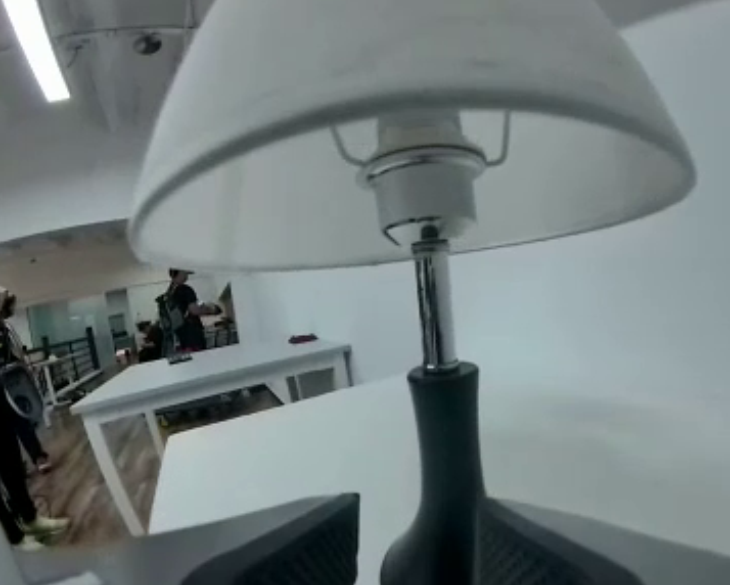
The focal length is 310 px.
Is it the case that the point at (618,424) lies farther from the camera than the point at (641,377)? Write 1 for yes and 0 for no.
0
Compare the depth of the point at (553,334) and the point at (217,289). Which is farther?
point at (217,289)
How far does the camera sit from the point at (700,281)? (in m)
0.248
Does the point at (270,442) appear deeper in the image than the point at (540,549)? Write 1 for yes and 0 for no.
1
